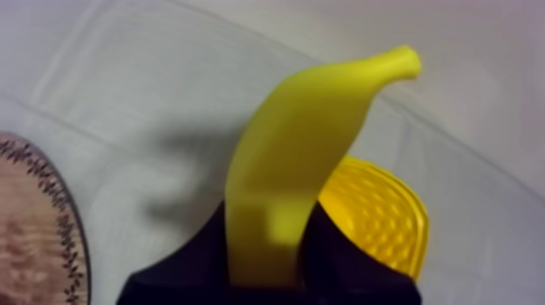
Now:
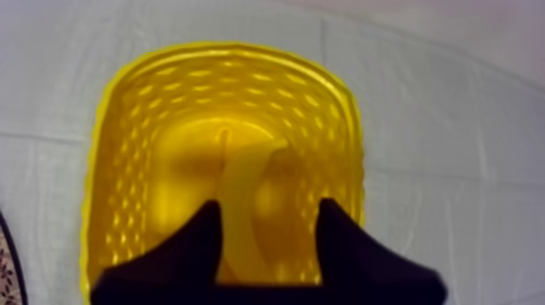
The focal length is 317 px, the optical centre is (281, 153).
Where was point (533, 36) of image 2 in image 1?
out of view
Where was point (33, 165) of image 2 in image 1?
[125, 182]
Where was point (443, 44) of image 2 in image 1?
[488, 154]
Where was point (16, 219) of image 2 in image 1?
[96, 227]
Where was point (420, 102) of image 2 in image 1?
[457, 204]
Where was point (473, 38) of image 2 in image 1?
[513, 156]
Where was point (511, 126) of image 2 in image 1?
[518, 233]
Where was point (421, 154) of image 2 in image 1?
[445, 247]
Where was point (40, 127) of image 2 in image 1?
[139, 147]
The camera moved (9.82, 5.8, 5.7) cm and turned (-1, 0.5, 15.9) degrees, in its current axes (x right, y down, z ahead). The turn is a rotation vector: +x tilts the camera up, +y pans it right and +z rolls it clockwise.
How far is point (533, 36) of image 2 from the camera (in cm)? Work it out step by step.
Same point in image 1: out of view, so can't triangulate
Depth by eye ≈ 34.6 cm
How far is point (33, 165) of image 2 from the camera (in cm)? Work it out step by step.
Same point in image 1: (125, 182)
Lens distortion: too large to triangulate
Depth by eye ≈ 24.8 cm
